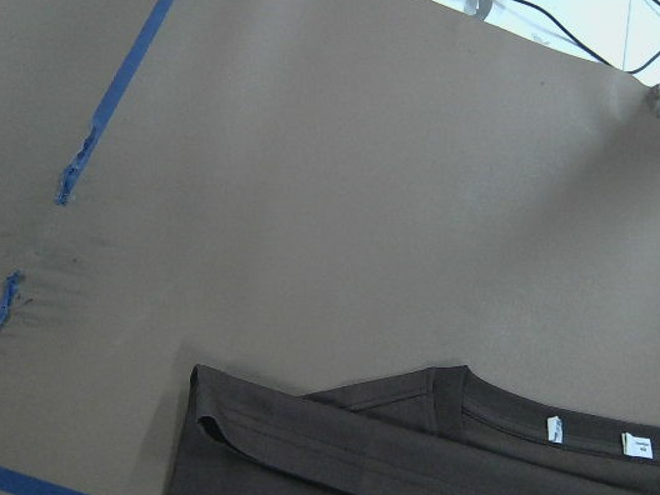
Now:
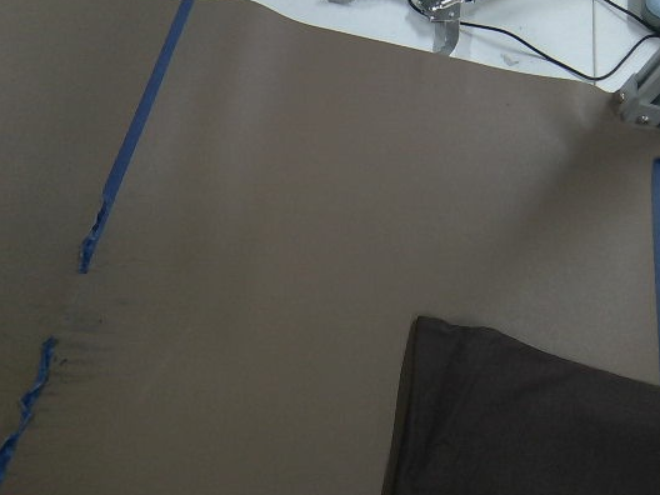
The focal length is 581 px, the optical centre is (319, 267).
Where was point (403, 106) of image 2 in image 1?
[431, 69]
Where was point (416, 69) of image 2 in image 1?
[450, 30]
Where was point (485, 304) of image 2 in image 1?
[495, 294]
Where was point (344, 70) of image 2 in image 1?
[373, 20]
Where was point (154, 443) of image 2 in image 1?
[122, 403]
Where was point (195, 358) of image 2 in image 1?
[177, 314]
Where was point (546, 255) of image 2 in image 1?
[564, 250]
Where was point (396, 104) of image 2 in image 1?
[425, 65]
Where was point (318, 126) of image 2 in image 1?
[338, 77]
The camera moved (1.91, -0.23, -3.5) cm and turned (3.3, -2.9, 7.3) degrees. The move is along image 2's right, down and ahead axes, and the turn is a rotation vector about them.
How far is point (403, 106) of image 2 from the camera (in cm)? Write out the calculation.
In image 1: (431, 69)
Lens distortion: small
Without the rotation = (431, 69) rotated by (-3.3, 2.9, -7.3) degrees = (436, 90)
Parallax in x = 436 − 403 = 33 px
Pixels from centre = 436 − 319 = 117 px
Depth = (focal length × move right − pixels from centre × move ahead) / parallax = (581 × 1.91 − 117 × (-3.5)) / 33 = (1109.71 − (-409.5)) / 33 = 1519.21 / 33 = 46.0 cm
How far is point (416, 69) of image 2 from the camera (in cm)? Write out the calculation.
In image 1: (450, 30)
Lens distortion: small
Without the rotation = (450, 30) rotated by (-3.3, 2.9, -7.3) degrees = (449, 49)
Parallax in x = 449 − 416 = 33 px
Pixels from centre = 449 − 319 = 130 px
Depth = (focal length × move right − pixels from centre × move ahead) / parallax = (581 × 1.91 − 130 × (-3.5)) / 33 = (1109.71 − (-455)) / 33 = 1564.71 / 33 = 47.4 cm
